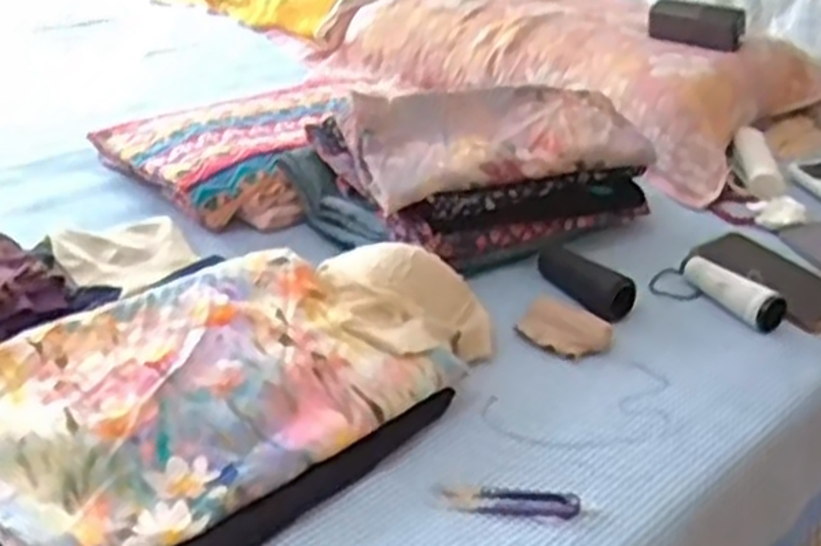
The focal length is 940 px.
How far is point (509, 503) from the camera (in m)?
0.63
